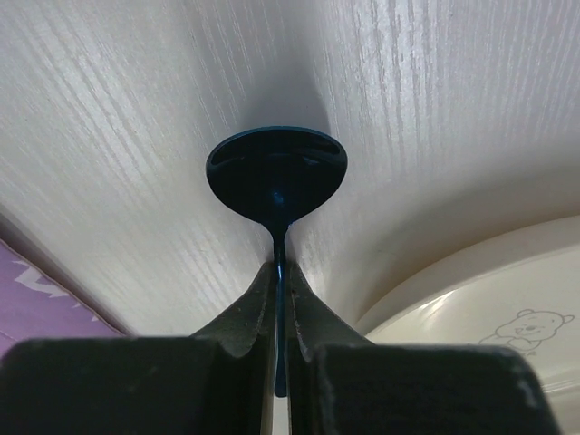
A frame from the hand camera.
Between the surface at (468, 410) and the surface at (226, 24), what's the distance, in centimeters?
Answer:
9.0 centimeters
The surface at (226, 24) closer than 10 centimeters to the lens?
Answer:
yes
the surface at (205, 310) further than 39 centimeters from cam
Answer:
no
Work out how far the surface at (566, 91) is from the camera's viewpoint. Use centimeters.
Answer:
9.8 centimeters
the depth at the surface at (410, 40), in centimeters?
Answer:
8.8 centimeters
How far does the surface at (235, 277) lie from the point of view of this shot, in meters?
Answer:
0.152 meters
